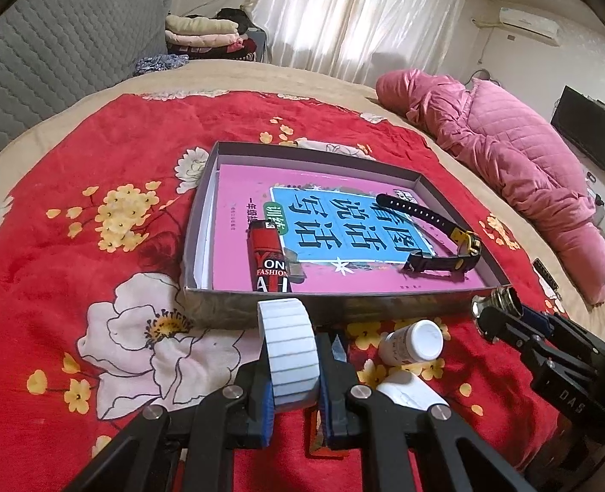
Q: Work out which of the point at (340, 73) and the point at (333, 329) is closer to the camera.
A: the point at (333, 329)
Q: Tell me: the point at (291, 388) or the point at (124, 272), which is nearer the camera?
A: the point at (291, 388)
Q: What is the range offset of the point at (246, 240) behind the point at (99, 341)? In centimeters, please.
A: approx. 10.3 cm
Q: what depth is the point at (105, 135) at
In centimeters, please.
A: approx. 31.6 cm
